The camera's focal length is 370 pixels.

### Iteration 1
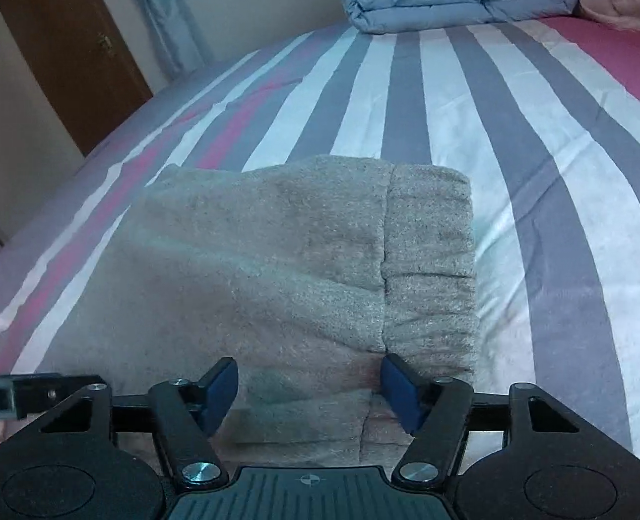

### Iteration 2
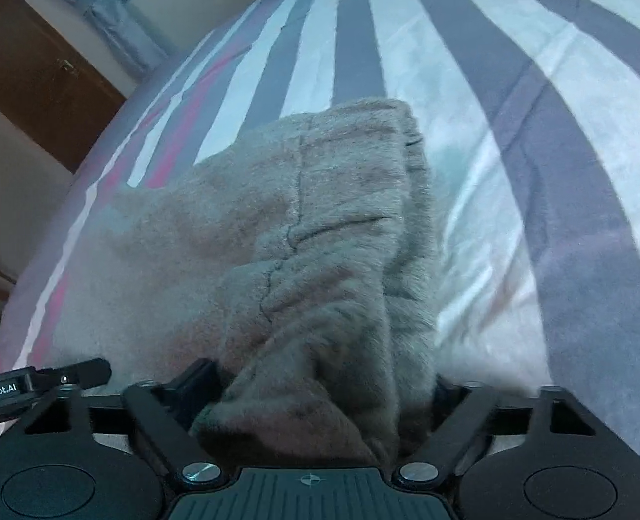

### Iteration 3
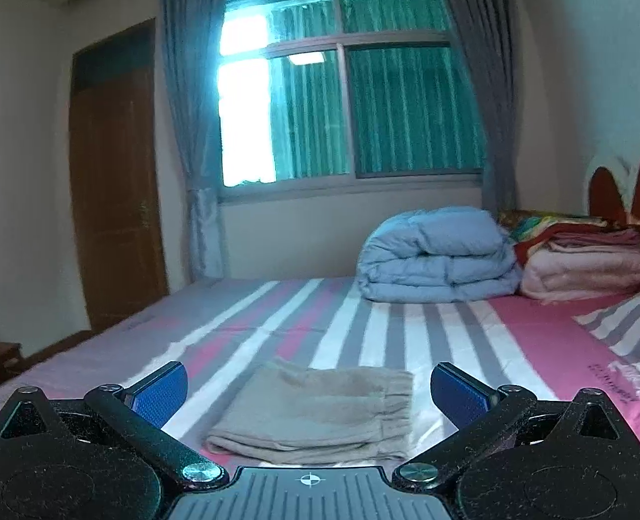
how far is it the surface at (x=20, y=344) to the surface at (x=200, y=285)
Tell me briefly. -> Around 120.3 centimetres.
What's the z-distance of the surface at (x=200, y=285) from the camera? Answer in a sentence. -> I'd estimate 167.4 centimetres.
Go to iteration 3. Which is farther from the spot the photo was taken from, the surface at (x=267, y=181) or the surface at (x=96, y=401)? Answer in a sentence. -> The surface at (x=267, y=181) is further away.
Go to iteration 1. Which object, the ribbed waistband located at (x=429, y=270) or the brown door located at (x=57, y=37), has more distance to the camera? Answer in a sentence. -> I'd go with the brown door.
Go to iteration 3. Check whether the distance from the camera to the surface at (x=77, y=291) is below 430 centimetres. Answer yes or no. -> yes
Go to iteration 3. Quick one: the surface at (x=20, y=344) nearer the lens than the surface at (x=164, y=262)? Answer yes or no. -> yes
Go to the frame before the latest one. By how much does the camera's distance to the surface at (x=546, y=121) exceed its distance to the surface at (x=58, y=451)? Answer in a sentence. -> My estimate is 9.7 centimetres.
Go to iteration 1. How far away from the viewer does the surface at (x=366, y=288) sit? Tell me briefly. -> Approximately 14.6 centimetres.
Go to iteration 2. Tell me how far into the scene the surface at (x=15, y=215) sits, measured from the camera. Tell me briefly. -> 172.7 centimetres, roughly.
